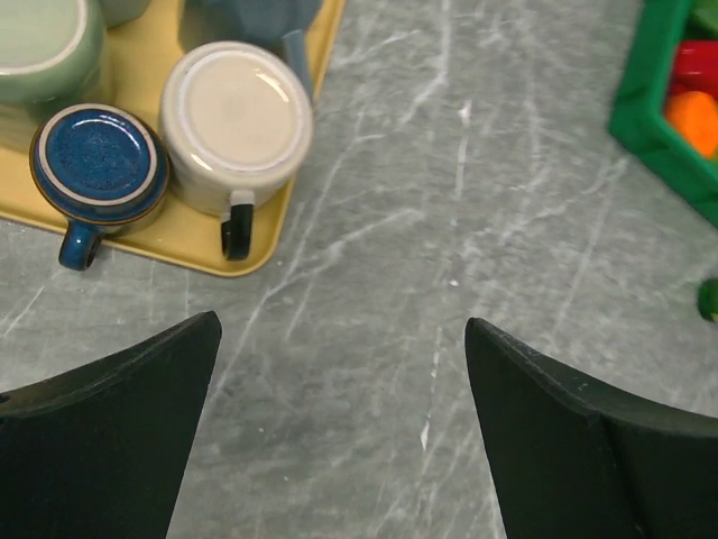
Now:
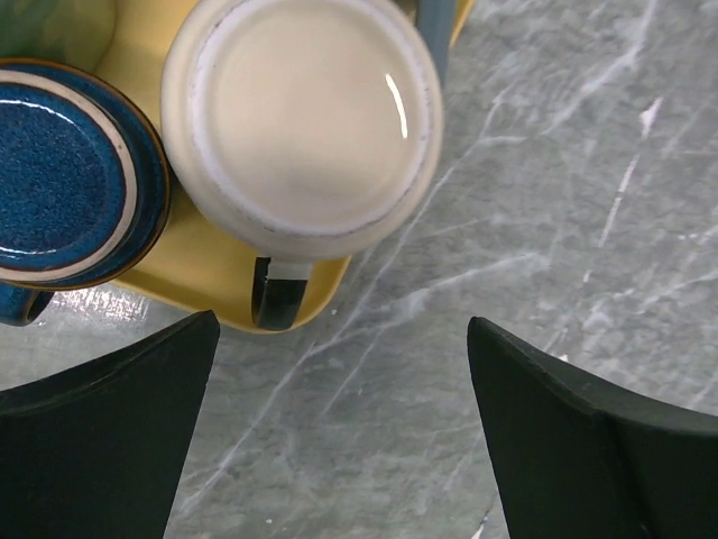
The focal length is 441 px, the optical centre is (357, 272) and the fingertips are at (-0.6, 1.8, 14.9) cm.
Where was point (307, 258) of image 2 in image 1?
[250, 185]
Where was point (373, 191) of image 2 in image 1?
[278, 146]
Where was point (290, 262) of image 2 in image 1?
[241, 190]
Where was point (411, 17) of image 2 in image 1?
[284, 62]
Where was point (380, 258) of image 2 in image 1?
[304, 223]
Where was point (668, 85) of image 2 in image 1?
[472, 92]
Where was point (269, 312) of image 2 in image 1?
[234, 247]
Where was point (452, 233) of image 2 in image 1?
[350, 201]
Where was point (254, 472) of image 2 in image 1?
[243, 390]
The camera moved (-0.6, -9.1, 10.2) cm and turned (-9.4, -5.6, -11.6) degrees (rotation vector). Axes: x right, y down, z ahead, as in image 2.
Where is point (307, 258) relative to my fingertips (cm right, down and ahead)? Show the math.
Same point in image 1: (250, 185)
Lens distortion: small
With the camera's turn undone = (250, 185) rotated by (9.4, 5.6, 11.6) degrees = (318, 93)
Disparity in y = 93 - 258 = -165 px
Pixels from centre = 93 - 272 = -179 px
Depth = (focal length * move down - pixels from centre * move ahead) / disparity = (441 * (-9.1) - (-179) * 10.2) / (-165) = (-4013.1 - (-1825.8)) / (-165) = -2187.3 / (-165) = 13.3 cm
Right of the camera = (x - centre x) * depth / focal length = (307 - 357) * 13.3 / 441 = -1.5 cm
Down from the camera = (y - centre y) * depth / focal length = (258 - 272) * 13.3 / 441 = -0.4 cm
From the fingertips = (right, down, depth) - fingertips = (-1.5, -0.4, 13.3) - (-0.6, 1.8, 14.9) = (-0.9, -2.2, -1.6) cm
Between the fingers? no
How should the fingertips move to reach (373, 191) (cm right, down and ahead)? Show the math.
Same point in image 1: (278, 146)
Lens distortion: small
With the camera's turn undone = (278, 146) rotated by (9.4, 5.6, 11.6) degrees = (354, 55)
Disparity in y = 55 - 191 = -136 px
Pixels from centre = 55 - 272 = -217 px
Depth = (focal length * move down - pixels from centre * move ahead) / disparity = (441 * (-9.1) - (-217) * 10.2) / (-136) = (-4013.1 - (-2213.4)) / (-136) = -1799.7 / (-136) = 13.2 cm
Right of the camera = (x - centre x) * depth / focal length = (373 - 357) * 13.2 / 441 = 0.5 cm
Down from the camera = (y - centre y) * depth / focal length = (191 - 272) * 13.2 / 441 = -2.4 cm
From the fingertips = (right, down, depth) - fingertips = (0.5, -2.4, 13.2) - (-0.6, 1.8, 14.9) = (1.1, -4.2, -1.7) cm
Between the fingers? no
